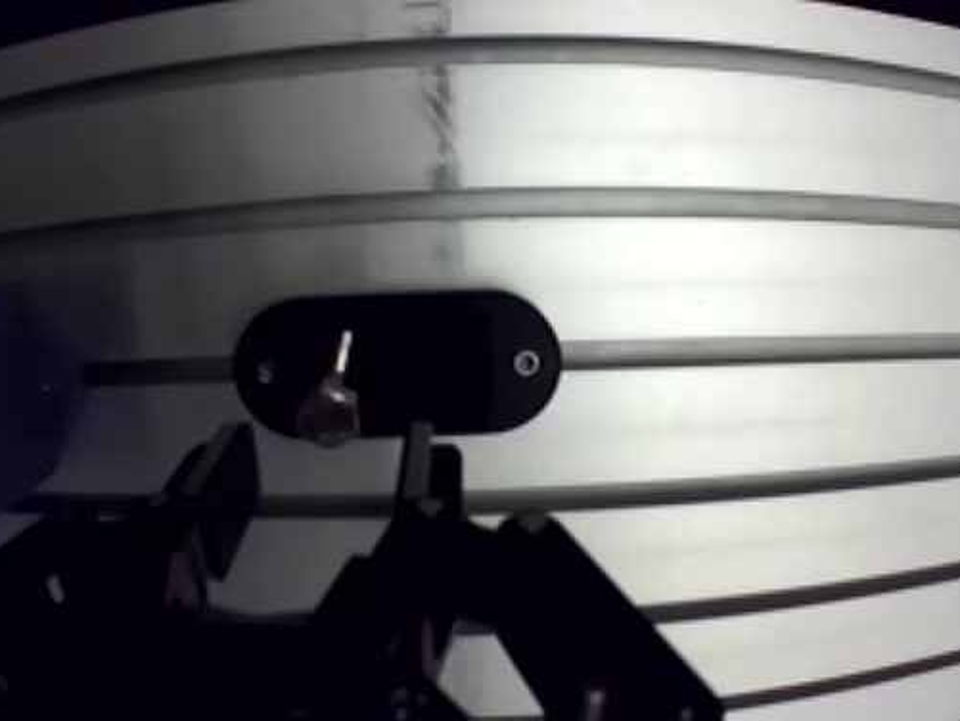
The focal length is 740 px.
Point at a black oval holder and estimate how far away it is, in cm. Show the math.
Location: (457, 351)
Endpoints: (234, 368), (560, 360)
Size in the image = √((560 − 234)² + (368 − 360)²) = 326 px
True size ≈ 10.4 cm
Distance = focal length × true size / size in the image = 740 × 10.4 / 326 = 23.6 cm
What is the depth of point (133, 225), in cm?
23.3
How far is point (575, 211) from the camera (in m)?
0.23
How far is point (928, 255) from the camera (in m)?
0.23
